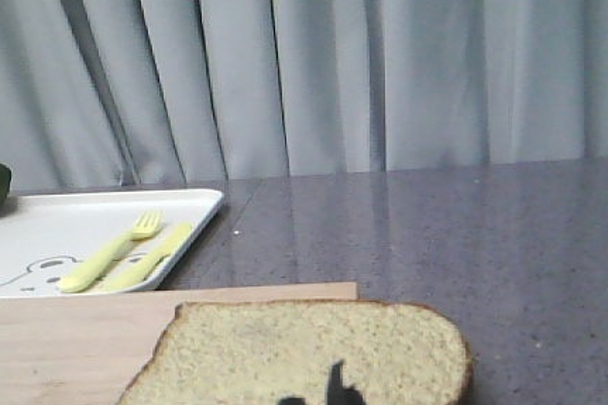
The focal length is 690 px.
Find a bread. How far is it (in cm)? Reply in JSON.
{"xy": [202, 401], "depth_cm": 27.2}
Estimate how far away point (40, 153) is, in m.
0.79
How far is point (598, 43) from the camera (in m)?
0.69
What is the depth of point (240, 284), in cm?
47.7
